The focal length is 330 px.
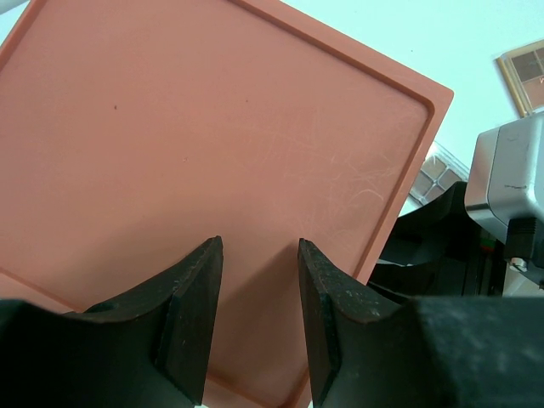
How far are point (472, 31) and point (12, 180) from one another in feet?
1.286

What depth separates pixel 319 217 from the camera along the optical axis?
0.507 ft

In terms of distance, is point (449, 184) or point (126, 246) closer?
point (126, 246)

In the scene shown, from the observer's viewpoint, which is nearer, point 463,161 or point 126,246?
point 126,246

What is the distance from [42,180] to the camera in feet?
0.489

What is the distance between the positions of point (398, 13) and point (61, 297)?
35.9 centimetres

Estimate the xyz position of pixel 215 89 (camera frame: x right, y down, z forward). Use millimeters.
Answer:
(-28, -54, 157)

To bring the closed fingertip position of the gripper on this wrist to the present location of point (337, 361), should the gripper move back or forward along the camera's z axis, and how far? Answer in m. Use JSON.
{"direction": "back", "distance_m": 0.082}

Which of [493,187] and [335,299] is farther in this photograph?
[493,187]

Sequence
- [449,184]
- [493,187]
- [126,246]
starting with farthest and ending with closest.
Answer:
[449,184], [126,246], [493,187]

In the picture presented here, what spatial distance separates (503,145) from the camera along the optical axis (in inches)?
4.84

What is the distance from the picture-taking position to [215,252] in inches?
5.31

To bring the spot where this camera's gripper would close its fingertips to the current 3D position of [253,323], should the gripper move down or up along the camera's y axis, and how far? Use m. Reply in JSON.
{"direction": "down", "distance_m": 0.035}

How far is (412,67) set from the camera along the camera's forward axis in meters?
0.317

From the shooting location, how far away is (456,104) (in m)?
0.317

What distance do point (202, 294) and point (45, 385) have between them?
0.233 ft

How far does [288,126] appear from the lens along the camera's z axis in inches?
6.19

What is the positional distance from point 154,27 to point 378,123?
117mm

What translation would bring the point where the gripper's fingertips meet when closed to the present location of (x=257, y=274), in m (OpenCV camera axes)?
(-0.001, 0.013, 0.002)

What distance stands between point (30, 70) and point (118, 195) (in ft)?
0.243

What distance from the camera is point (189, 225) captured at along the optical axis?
0.151 m

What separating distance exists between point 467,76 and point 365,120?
0.232m

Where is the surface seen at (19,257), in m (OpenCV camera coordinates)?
(-0.112, 0.023, 0.144)

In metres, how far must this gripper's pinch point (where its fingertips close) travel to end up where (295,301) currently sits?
0.030

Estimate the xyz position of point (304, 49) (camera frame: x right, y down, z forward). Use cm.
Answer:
(1.4, -7.5, 16.1)

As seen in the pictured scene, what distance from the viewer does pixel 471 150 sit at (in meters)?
0.314

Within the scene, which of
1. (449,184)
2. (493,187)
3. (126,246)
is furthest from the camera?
(449,184)
